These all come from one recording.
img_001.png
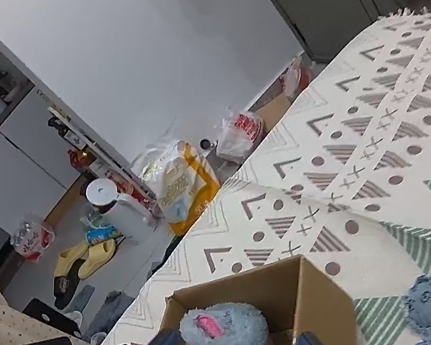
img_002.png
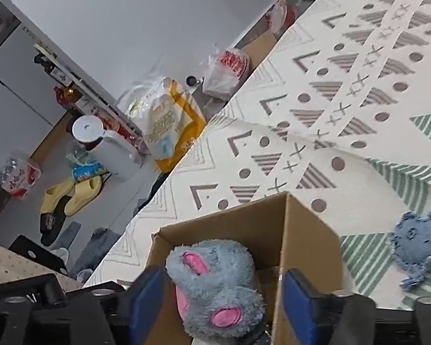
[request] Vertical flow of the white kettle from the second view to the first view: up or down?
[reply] down
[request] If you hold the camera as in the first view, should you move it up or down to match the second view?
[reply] down
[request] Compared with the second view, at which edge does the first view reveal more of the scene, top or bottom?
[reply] top
